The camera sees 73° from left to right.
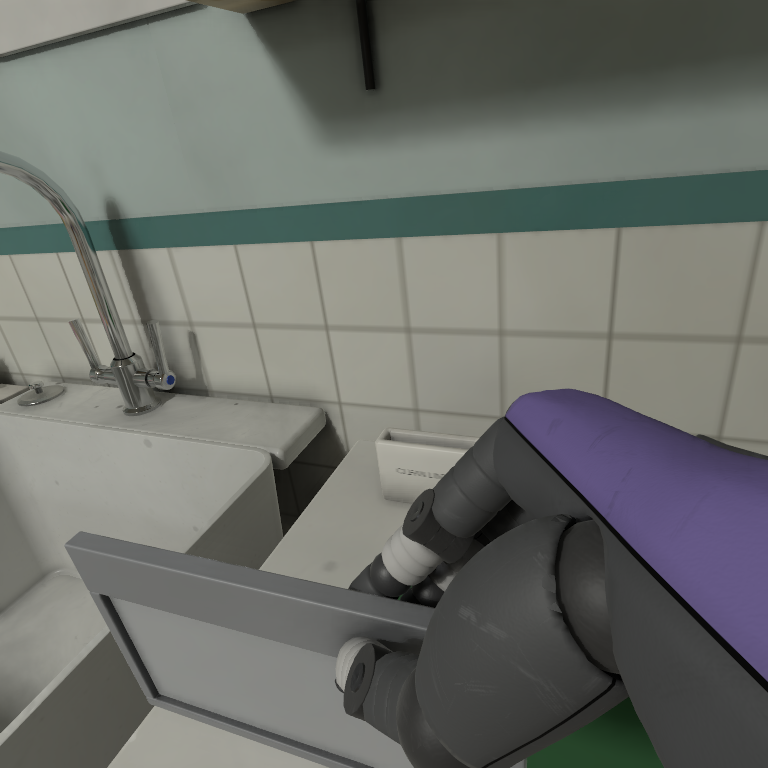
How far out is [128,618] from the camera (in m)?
0.21

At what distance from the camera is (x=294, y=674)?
0.607ft

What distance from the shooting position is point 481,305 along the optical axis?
0.55 meters

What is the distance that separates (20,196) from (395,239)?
1.879 ft

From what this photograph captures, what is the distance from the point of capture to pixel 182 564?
0.17 metres

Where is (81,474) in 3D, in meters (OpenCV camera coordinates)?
(-0.458, 0.137, 0.776)

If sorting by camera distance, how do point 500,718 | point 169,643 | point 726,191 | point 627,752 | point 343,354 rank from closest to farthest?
point 500,718 < point 169,643 < point 627,752 < point 726,191 < point 343,354

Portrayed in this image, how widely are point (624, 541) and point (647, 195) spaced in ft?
1.53

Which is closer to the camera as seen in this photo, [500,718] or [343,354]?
[500,718]

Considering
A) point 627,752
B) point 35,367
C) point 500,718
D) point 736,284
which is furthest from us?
point 35,367

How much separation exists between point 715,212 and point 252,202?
469mm

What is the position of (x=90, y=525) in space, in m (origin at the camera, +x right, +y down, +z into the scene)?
(-0.472, 0.228, 0.825)

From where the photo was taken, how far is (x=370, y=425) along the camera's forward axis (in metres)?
0.68

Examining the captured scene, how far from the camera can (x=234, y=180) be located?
23.40 inches

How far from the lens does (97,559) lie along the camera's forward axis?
0.615ft

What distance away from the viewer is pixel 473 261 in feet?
1.75

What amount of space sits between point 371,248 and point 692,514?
21.03 inches

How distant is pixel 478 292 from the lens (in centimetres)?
54.5

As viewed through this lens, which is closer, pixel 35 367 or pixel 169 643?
pixel 169 643

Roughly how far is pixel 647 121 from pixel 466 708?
0.48 m

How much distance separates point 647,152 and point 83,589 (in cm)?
101.1

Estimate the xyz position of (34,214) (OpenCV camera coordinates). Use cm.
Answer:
(-50.3, -24.4, 73.9)

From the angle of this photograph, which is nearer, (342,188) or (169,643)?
(169,643)
